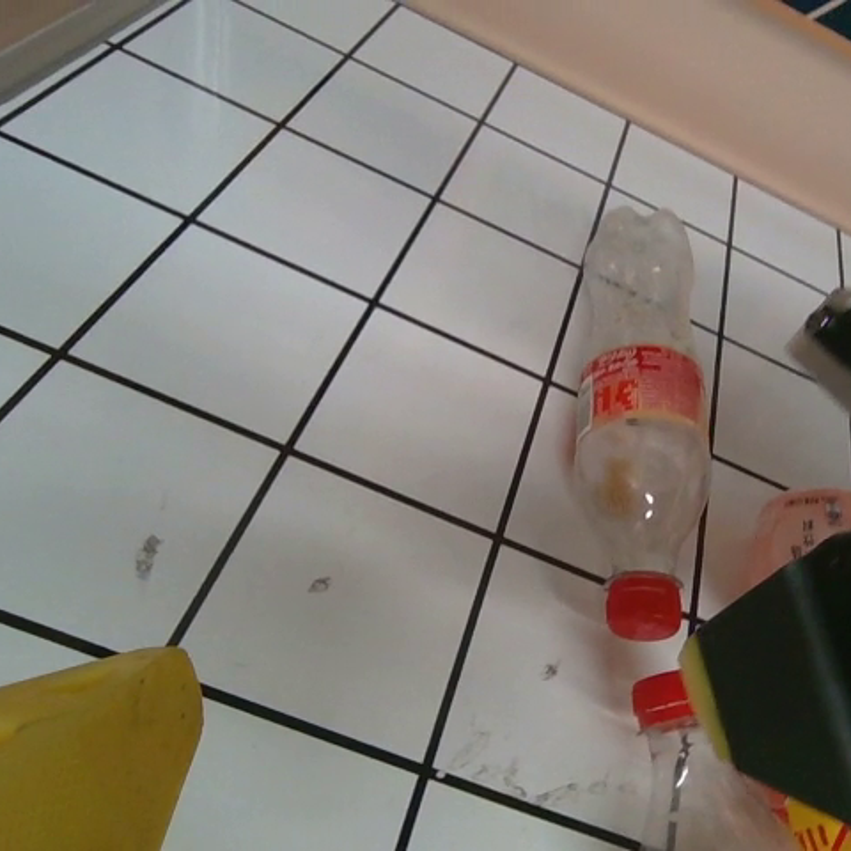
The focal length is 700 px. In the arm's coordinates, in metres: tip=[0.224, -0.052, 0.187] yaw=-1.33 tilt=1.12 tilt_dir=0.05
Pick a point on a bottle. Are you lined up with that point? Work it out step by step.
Bottle: at (642, 460)
Spot straight below the gripper: (333, 830)
Error right in the image ≈ 0.101 m
Error up in the image ≈ 0.140 m
Image right, in the arm's axes = (cos(yaw), sin(yaw)) = (cos(-1.33), sin(-1.33)) = (0.238, -0.971)
Image up, in the arm's axes = (-sin(yaw), cos(yaw)) = (0.971, 0.238)
Move = error right × image right + error up × image up = 0.101 × (0.238, -0.971) + 0.140 × (0.971, 0.238) = (0.160, -0.065) m
Goal = tip + move = (0.224, -0.052) + (0.160, -0.065) = (0.384, -0.117) m
Length of the move = √(0.160² + (-0.065)²) = 0.173 m
Lined up (within 0.02 m)? 0.173 ≥ 0.02, so no
